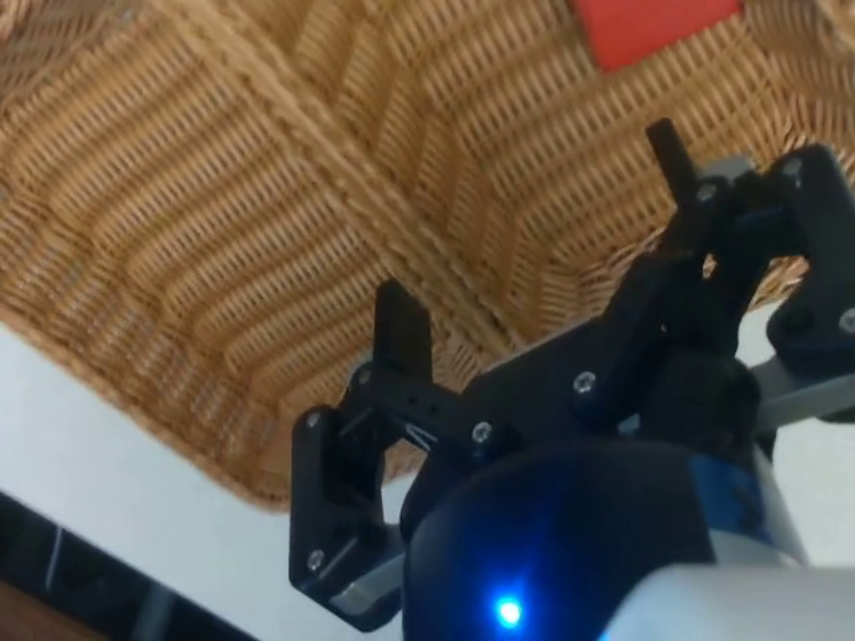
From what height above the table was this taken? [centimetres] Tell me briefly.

The lens's height over the table is 35.3cm.

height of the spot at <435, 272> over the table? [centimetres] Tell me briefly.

The spot at <435, 272> is 7.1cm above the table.

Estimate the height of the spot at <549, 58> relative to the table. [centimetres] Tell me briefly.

Relative to the table, the height of the spot at <549, 58> is 2.1cm.

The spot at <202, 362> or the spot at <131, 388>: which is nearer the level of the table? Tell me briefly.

The one that's lower is the spot at <202, 362>.

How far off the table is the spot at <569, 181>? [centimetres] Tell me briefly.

The spot at <569, 181> is 2.2cm above the table.

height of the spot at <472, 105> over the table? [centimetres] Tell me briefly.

The spot at <472, 105> is 2.0cm above the table.

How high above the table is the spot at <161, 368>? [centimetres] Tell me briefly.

Relative to the table, the height of the spot at <161, 368> is 3.7cm.

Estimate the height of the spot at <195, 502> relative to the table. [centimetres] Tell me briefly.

Measured up from the table, the spot at <195, 502> is at 0.0cm.

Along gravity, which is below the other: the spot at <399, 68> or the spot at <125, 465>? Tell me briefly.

The one that's lower is the spot at <125, 465>.

